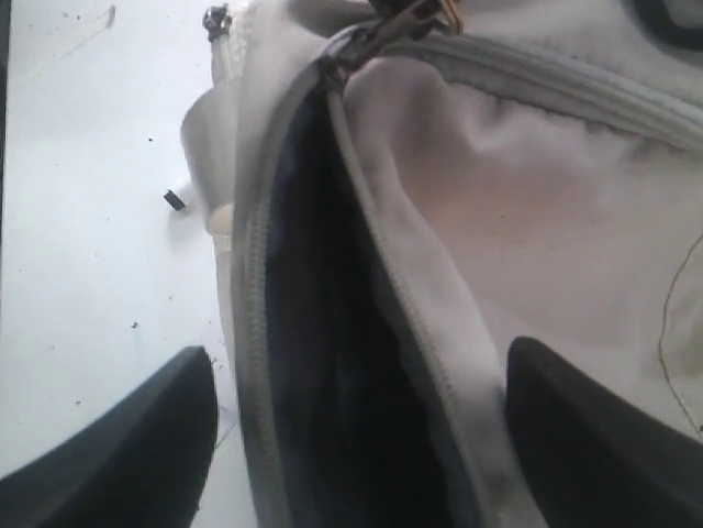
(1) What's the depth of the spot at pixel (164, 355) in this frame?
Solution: About 296 mm from the camera.
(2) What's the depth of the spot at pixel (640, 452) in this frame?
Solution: About 74 mm from the camera.
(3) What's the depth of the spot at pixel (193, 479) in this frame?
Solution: About 106 mm from the camera.
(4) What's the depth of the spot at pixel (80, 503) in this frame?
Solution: About 66 mm from the camera.
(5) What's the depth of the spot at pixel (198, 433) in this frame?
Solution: About 108 mm from the camera.
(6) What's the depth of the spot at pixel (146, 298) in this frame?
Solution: About 306 mm from the camera.
